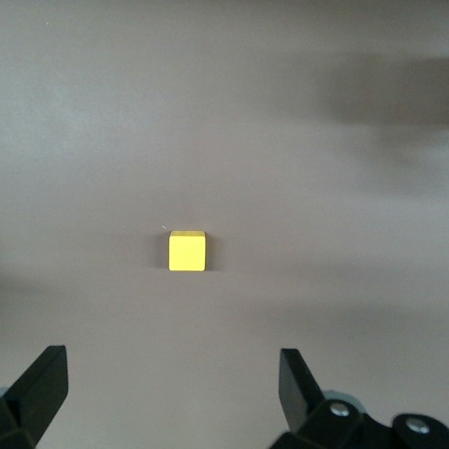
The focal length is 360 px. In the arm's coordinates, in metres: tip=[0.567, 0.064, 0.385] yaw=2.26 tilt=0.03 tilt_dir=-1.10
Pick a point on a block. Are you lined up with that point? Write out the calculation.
Block: pixel (187, 251)
Spot straight below the gripper: (198, 242)
Error right in the image ~ -0.016 m
Error up in the image ~ -0.011 m
Image right, in the arm's axes = (cos(yaw), sin(yaw)) = (cos(2.26), sin(2.26)) = (-0.636, 0.772)
Image up, in the arm's axes = (-sin(yaw), cos(yaw)) = (-0.772, -0.636)
Move = error right * image right + error up * image up = -0.016 * (-0.636, 0.772) + (-0.011) * (-0.772, -0.636) = (0.019, -0.005) m
New position = tip + move = (0.567, 0.064) + (0.019, -0.005) = (0.586, 0.059) m
Distance to move = sqrt(0.019**2 + (-0.005)**2) = 0.01965 m
Lined up (within 0.02 m)? 0.01965 < 0.02, so yes
